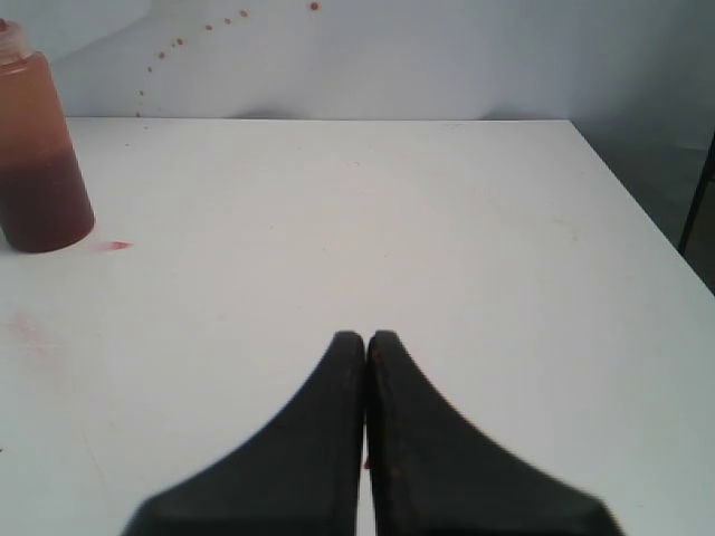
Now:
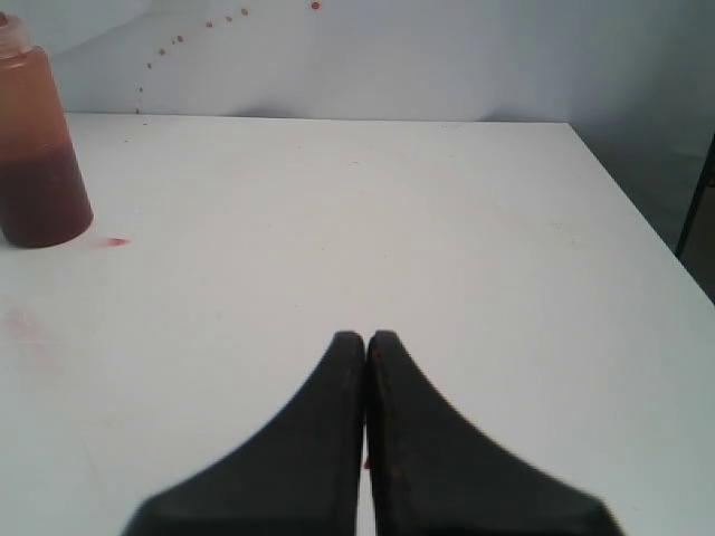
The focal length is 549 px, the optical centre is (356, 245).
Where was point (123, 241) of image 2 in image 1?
[125, 245]
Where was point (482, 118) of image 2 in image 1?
[482, 117]
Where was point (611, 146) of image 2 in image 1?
[613, 142]
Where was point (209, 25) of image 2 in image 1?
[208, 27]
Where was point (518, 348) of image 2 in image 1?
[520, 346]
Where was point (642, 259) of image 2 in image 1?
[644, 255]
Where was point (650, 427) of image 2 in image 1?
[653, 423]
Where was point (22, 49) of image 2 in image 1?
[22, 55]
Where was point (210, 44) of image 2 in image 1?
[209, 46]
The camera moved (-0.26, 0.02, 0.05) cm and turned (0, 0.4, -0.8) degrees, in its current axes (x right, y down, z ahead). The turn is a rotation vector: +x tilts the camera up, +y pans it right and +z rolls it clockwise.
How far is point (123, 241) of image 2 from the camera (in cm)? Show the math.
Same point in image 1: (125, 245)
Lens distortion: small
Without the rotation = (125, 245) rotated by (0, -0.4, 0.8) degrees = (120, 242)
Shift in x = 120 - 123 = -3 px, too small to triangulate
Depth by eye ≈ 47.0 cm
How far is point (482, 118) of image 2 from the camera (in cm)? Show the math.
Same point in image 1: (482, 117)
Lens distortion: small
Without the rotation = (482, 117) rotated by (0, -0.4, 0.8) degrees = (480, 119)
Shift in x = 480 - 482 = -2 px, too small to triangulate
Depth by eye ≈ 73.7 cm
